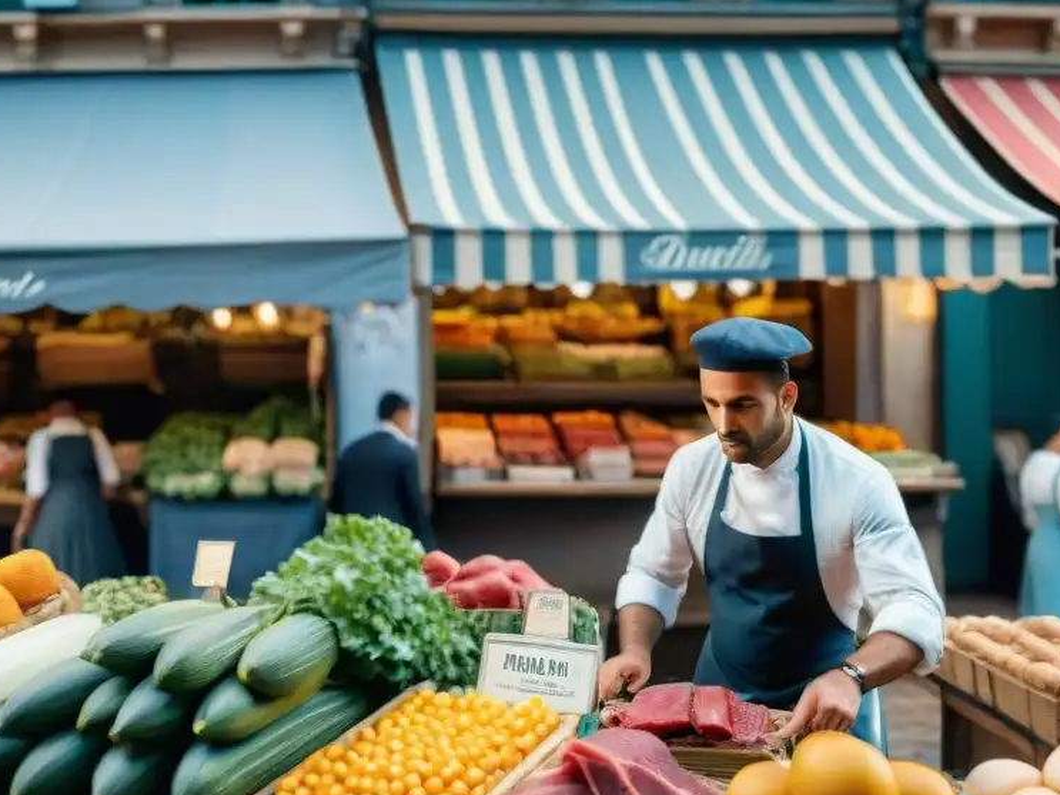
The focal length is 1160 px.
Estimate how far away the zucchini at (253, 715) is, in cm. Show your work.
Edges: (193, 733), (320, 685)
Physical size ≈ 36.0 cm
Size in the image = sqrt((320 - 193)^2 + (733 - 685)^2) = 136 px
Depth = focal length * physical size / size in the image = 1160 * 36.0 / 136 = 307.1 cm
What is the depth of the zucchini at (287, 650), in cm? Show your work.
Edges: (240, 656), (338, 655)
Physical size ≈ 27.3 cm
Size in the image = sqrt((338 - 240)^2 + (656 - 655)^2) = 98 px
Depth = focal length * physical size / size in the image = 1160 * 27.3 / 98 = 323.1 cm
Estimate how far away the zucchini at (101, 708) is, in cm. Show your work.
Edges: (119, 676), (86, 733)
Physical size ≈ 18.0 cm
Size in the image = sqrt((119 - 86)^2 + (733 - 676)^2) = 66 px
Depth = focal length * physical size / size in the image = 1160 * 18.0 / 66 = 316.4 cm
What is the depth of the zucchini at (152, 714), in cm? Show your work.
Edges: (118, 709), (193, 709)
Physical size ≈ 19.9 cm
Size in the image = 193 - 118 = 75 px
Depth = focal length * physical size / size in the image = 1160 * 19.9 / 75 = 307.8 cm
